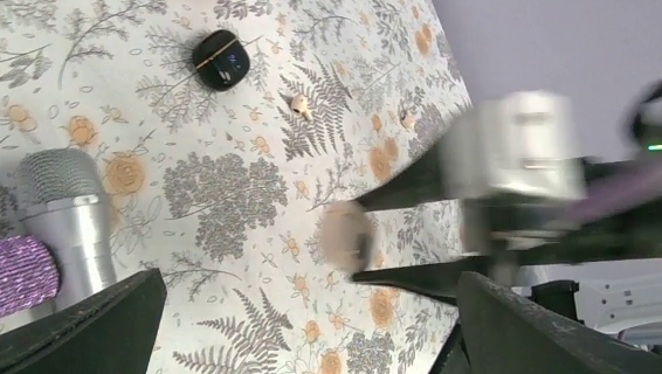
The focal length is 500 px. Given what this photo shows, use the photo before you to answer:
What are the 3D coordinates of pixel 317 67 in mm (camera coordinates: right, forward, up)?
(-15, 557, 130)

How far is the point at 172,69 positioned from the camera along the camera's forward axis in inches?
15.68

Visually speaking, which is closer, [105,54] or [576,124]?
[105,54]

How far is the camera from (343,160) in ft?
1.803

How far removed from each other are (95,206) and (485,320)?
225 millimetres

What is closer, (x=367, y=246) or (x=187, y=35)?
(x=367, y=246)

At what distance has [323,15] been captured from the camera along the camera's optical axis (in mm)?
592

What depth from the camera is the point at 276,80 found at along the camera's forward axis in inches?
19.53

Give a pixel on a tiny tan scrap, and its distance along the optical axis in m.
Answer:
(296, 106), 0.501 m

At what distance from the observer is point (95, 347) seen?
0.100 metres

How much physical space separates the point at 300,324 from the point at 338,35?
0.349 meters

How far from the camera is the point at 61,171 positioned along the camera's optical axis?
26.4cm

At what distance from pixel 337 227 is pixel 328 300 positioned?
166 mm

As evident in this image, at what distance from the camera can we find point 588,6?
80.1 cm

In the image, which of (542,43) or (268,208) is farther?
(542,43)

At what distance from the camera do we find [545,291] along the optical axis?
659 mm

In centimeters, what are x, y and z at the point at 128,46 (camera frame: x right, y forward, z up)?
(-15.0, 37.1, 10.3)

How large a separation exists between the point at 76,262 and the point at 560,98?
32.42 inches
